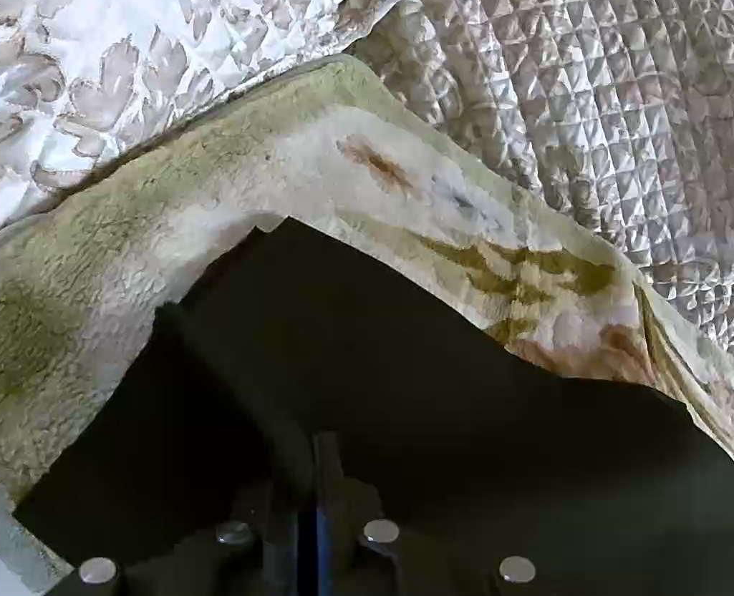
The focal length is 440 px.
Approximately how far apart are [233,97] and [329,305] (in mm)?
183

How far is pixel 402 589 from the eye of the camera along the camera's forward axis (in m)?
0.060

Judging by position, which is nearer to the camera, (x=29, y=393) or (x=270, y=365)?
(x=29, y=393)

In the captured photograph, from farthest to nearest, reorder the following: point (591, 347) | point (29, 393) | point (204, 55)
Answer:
point (591, 347) → point (204, 55) → point (29, 393)

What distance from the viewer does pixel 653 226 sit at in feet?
1.530

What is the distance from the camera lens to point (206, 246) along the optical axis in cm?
17.7

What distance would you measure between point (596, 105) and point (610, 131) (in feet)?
0.111

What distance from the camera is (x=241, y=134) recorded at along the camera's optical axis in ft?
0.782

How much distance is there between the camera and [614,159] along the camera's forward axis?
1.466 feet

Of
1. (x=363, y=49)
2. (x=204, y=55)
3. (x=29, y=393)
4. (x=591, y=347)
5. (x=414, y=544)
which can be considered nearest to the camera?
(x=414, y=544)

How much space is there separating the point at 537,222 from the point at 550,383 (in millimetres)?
235

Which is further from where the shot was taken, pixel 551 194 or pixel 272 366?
pixel 551 194

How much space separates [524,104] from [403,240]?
11.80 inches

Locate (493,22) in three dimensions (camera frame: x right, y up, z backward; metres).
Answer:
(0.148, 0.300, -0.400)

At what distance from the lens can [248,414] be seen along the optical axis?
0.410ft

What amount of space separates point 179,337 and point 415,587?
0.112 meters

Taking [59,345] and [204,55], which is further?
[204,55]

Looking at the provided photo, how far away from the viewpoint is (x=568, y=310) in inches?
12.47

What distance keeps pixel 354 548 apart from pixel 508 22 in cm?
50.6

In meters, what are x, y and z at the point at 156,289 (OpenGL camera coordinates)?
(-0.078, 0.004, -0.150)

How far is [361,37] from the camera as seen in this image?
1.333ft

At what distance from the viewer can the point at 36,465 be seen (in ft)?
0.307

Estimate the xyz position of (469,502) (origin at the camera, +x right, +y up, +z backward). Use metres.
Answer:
(0.041, -0.076, -0.152)
